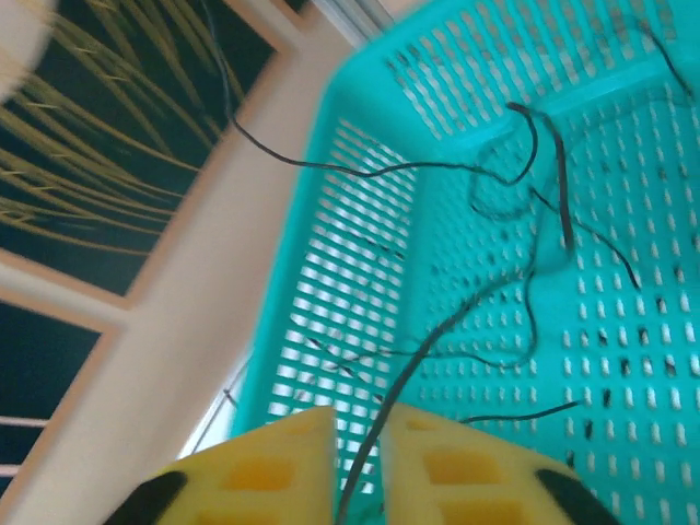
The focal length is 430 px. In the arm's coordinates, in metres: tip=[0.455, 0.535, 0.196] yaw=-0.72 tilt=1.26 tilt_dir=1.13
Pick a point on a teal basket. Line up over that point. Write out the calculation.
Teal basket: pixel (383, 254)
Where the gripper would land: (604, 522)
Error right in the picture ≈ -0.076 m
Error up in the picture ≈ 0.174 m
Picture right, in the arm's axes = (cos(yaw), sin(yaw)) = (cos(-0.72), sin(-0.72)) = (0.752, -0.659)
Picture up, in the arm's axes = (-sin(yaw), cos(yaw)) = (0.659, 0.752)
Move = error right * picture right + error up * picture up = -0.076 * (0.752, -0.659) + 0.174 * (0.659, 0.752) = (0.058, 0.181) m
Target = tip + move = (0.455, 0.535) + (0.058, 0.181) = (0.513, 0.716) m
Distance to move = sqrt(0.058^2 + 0.181^2) = 0.190 m
Lined up already (within 0.02 m)? 0.190 >= 0.02, so no
